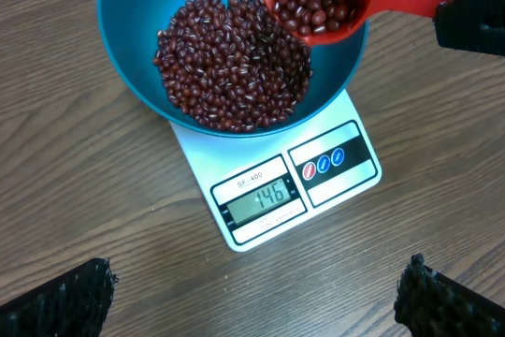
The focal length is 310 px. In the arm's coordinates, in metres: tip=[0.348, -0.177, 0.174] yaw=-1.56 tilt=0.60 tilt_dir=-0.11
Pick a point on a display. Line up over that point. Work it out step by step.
Display: at (263, 199)
Spot straight below the gripper: (242, 235)
Error right in the image ≈ 0.017 m
Error up in the image ≈ 0.030 m
Image right, in the arm's axes = (cos(yaw), sin(yaw)) = (cos(-1.56), sin(-1.56)) = (0.011, -1.000)
Image up, in the arm's axes = (-sin(yaw), cos(yaw)) = (1.000, 0.011)
Move = error right × image right + error up × image up = 0.017 × (0.011, -1.000) + 0.030 × (1.000, 0.011) = (0.030, -0.017) m
Target = tip + move = (0.348, -0.177) + (0.030, -0.017) = (0.378, -0.194) m
Length of the move = √(0.030² + (-0.017)²) = 0.034 m
Lined up before the move (within 0.02 m)? 0.034 ≥ 0.02, so no
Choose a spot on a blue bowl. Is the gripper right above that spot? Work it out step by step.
Blue bowl: at (132, 19)
Spot straight below the gripper: (242, 235)
Error right in the image ≈ -0.082 m
Error up in the image ≈ 0.152 m
Image right, in the arm's axes = (cos(yaw), sin(yaw)) = (cos(-1.56), sin(-1.56)) = (0.011, -1.000)
Image up, in the arm's axes = (-sin(yaw), cos(yaw)) = (1.000, 0.011)
Move = error right × image right + error up × image up = -0.082 × (0.011, -1.000) + 0.152 × (1.000, 0.011) = (0.151, 0.084) m
Target = tip + move = (0.348, -0.177) + (0.151, 0.084) = (0.499, -0.093) m
Length of the move = √(0.151² + 0.084²) = 0.173 m
Lined up (within 0.02 m)? 0.173 ≥ 0.02, so no
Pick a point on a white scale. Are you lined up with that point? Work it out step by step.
White scale: at (273, 178)
Spot straight below the gripper: (242, 235)
Error right in the image ≈ 0.026 m
Error up in the image ≈ 0.049 m
Image right, in the arm's axes = (cos(yaw), sin(yaw)) = (cos(-1.56), sin(-1.56)) = (0.011, -1.000)
Image up, in the arm's axes = (-sin(yaw), cos(yaw)) = (1.000, 0.011)
Move = error right × image right + error up × image up = 0.026 × (0.011, -1.000) + 0.049 × (1.000, 0.011) = (0.049, -0.025) m
Target = tip + move = (0.348, -0.177) + (0.049, -0.025) = (0.397, -0.202) m
Length of the move = √(0.049² + (-0.025)²) = 0.055 m
Lined up (within 0.02 m)? 0.055 ≥ 0.02, so no
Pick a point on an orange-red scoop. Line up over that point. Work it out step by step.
Orange-red scoop: at (329, 38)
Spot straight below the gripper: (242, 235)
Error right in the image ≈ 0.037 m
Error up in the image ≈ 0.107 m
Image right, in the arm's axes = (cos(yaw), sin(yaw)) = (cos(-1.56), sin(-1.56)) = (0.011, -1.000)
Image up, in the arm's axes = (-sin(yaw), cos(yaw)) = (1.000, 0.011)
Move = error right × image right + error up × image up = 0.037 × (0.011, -1.000) + 0.107 × (1.000, 0.011) = (0.107, -0.036) m
Target = tip + move = (0.348, -0.177) + (0.107, -0.036) = (0.455, -0.213) m
Length of the move = √(0.107² + (-0.036)²) = 0.113 m
Lined up before the move (within 0.02 m)? 0.113 ≥ 0.02, so no
